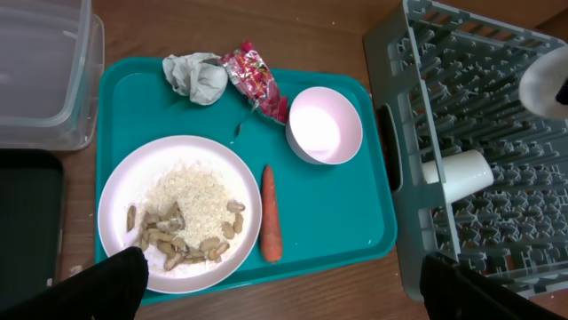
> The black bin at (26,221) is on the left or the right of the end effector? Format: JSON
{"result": "left"}
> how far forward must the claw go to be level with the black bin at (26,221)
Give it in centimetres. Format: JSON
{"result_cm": 17.3}
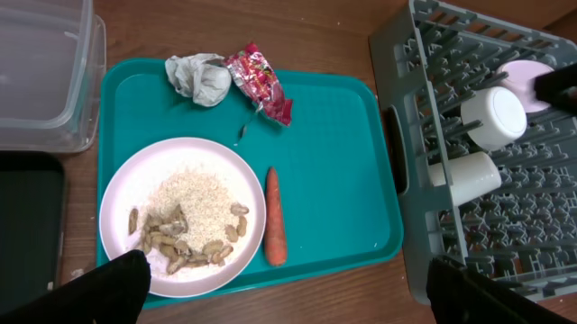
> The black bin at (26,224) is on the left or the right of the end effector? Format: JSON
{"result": "left"}
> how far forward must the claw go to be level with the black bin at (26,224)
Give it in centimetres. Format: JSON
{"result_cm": 17.3}
